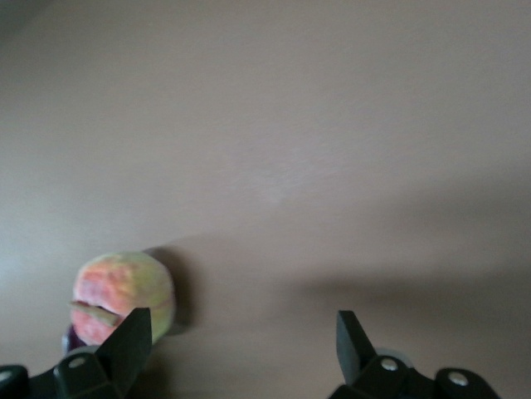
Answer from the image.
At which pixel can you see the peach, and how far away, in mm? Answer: (125, 291), 223 millimeters
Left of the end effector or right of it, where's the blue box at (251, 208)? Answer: not in this picture
